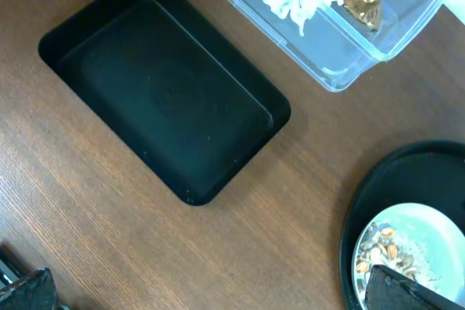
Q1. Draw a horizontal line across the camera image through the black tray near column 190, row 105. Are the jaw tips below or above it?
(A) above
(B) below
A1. B

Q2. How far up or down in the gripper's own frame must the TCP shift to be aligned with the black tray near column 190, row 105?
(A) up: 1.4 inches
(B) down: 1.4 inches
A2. B

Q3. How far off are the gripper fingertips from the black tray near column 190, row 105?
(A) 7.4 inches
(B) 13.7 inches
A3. B

